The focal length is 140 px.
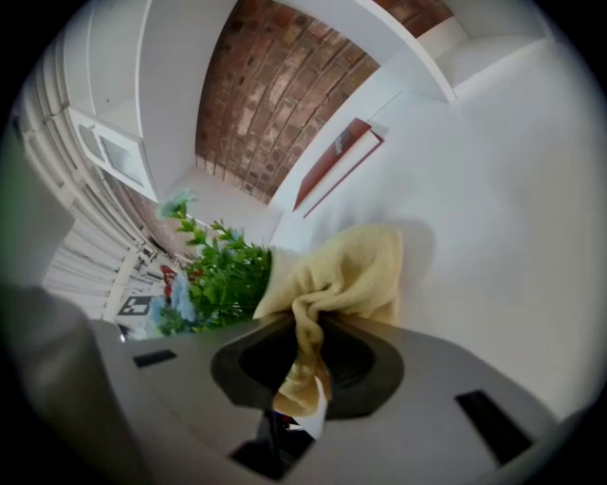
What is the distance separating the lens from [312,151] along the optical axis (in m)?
0.431

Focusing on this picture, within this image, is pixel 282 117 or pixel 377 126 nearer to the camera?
pixel 377 126

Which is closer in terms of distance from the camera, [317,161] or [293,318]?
[293,318]

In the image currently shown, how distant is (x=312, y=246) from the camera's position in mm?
270

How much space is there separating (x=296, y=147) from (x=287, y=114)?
0.129m

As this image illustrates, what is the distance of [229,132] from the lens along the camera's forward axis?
473 mm

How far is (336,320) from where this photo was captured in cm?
8.2

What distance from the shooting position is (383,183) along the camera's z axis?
0.176 meters

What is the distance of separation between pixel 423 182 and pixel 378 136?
0.171 m

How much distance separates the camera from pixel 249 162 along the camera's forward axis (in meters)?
0.594

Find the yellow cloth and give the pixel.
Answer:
(354, 273)

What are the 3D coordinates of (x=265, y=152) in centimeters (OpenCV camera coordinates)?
(-18.0, -37.6, 54.5)

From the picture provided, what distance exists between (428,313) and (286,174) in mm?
675

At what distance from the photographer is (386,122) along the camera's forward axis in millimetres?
226

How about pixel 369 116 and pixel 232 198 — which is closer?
pixel 369 116

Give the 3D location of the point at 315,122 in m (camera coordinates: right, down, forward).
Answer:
(0.028, -0.410, 0.415)

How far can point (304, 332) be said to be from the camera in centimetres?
8.8

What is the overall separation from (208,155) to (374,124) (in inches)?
29.34
